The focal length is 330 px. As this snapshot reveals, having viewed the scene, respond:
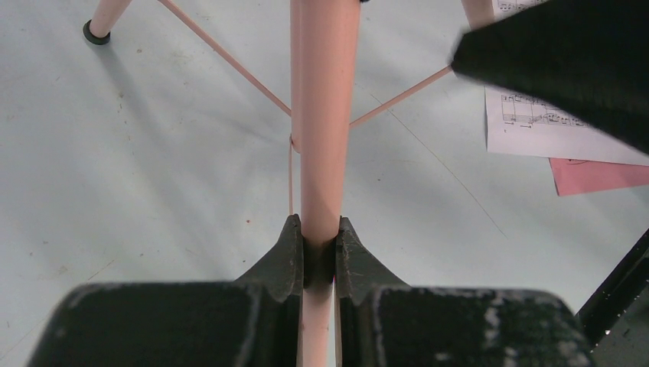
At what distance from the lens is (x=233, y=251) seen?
0.28 m

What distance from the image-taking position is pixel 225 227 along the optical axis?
0.29 metres

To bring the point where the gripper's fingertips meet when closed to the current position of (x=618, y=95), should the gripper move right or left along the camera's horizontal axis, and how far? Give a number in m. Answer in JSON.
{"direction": "right", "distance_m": 0.078}

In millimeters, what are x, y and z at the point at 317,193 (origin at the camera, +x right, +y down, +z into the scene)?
(-3, 3, 101)

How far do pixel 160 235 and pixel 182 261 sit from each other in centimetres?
3.0

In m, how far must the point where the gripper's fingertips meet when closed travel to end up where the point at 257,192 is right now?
0.16

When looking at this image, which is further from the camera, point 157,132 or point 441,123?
point 441,123

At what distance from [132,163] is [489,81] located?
29.3 centimetres

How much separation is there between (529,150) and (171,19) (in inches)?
14.87

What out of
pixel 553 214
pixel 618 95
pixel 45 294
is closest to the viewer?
pixel 618 95

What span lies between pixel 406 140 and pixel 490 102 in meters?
0.10

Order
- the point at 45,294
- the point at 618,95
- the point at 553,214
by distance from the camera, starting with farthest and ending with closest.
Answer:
the point at 553,214, the point at 45,294, the point at 618,95

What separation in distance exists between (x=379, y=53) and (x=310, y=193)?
0.894ft

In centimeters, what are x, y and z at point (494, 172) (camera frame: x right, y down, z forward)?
(16.4, -1.1, 32.1)

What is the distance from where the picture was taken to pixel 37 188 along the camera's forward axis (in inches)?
10.91

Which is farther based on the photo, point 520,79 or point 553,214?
point 553,214

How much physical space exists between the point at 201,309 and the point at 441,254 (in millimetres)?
298

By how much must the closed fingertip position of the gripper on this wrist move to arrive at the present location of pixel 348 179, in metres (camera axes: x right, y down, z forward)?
(0.022, -0.023, 0.157)

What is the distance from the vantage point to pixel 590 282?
12.30 inches

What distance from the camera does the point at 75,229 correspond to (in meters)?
0.27

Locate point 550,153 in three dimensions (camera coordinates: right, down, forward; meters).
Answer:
(0.227, -0.031, 0.330)

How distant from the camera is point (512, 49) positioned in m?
0.10

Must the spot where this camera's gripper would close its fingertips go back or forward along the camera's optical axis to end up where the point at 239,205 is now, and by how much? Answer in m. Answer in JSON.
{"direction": "forward", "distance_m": 0.143}

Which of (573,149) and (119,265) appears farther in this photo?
(573,149)

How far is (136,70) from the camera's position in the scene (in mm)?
305

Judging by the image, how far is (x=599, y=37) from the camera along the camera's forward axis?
9.2 cm

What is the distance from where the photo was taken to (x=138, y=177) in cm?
28.7
